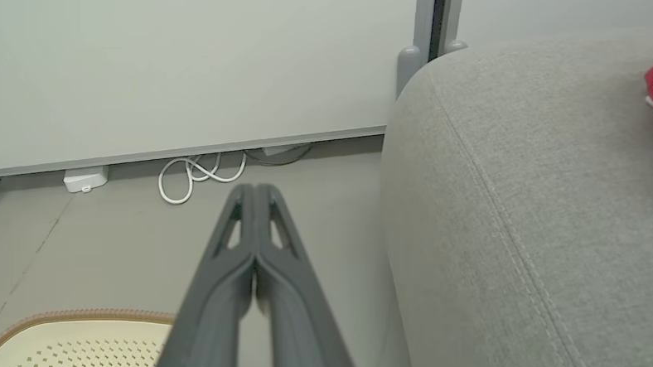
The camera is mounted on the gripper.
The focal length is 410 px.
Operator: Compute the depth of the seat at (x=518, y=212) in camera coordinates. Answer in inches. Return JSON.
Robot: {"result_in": 11.1}
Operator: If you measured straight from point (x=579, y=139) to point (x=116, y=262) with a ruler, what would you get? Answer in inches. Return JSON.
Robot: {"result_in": 27.3}
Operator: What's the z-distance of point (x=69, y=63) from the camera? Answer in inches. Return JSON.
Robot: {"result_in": 26.1}
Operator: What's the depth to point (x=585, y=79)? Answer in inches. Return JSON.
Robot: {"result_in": 14.5}
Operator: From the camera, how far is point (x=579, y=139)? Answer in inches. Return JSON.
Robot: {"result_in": 12.2}
